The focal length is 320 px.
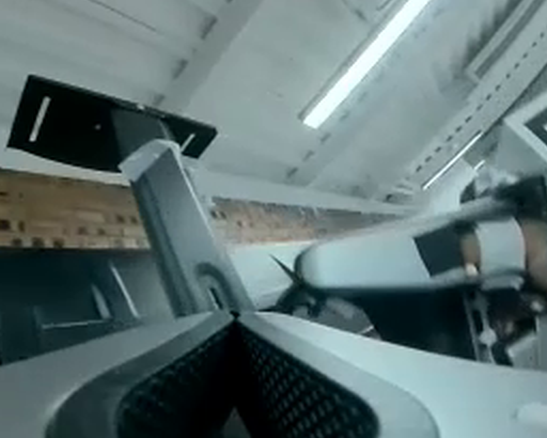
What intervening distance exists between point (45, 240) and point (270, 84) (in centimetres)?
148.2

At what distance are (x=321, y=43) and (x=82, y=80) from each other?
1384 mm

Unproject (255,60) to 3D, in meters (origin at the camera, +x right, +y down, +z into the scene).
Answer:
(-0.083, -0.860, 1.623)

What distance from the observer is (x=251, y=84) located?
5.727ft

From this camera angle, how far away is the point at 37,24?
908mm

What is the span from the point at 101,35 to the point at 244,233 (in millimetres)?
1292

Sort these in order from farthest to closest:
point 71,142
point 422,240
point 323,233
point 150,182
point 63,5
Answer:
point 323,233
point 63,5
point 71,142
point 150,182
point 422,240

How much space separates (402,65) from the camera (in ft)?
7.588

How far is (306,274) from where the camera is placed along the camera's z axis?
0.158m

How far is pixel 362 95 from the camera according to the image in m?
2.509

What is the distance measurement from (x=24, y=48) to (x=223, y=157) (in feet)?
4.543

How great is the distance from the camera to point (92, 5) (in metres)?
0.981

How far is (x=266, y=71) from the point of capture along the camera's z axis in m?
1.731

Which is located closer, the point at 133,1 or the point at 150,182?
the point at 150,182

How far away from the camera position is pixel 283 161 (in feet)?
8.461

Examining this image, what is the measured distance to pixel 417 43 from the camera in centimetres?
219.7

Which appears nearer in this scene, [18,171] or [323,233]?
[18,171]

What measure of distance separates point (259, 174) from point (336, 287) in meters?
2.424

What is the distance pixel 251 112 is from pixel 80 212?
1.222 metres

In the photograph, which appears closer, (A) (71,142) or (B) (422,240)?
(B) (422,240)

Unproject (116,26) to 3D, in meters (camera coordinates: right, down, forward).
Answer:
(-0.656, -0.811, 1.110)

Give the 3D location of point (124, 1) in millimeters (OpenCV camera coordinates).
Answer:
(-593, -888, 1041)

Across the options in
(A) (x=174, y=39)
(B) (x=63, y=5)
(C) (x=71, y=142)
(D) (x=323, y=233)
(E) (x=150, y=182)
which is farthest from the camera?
(D) (x=323, y=233)
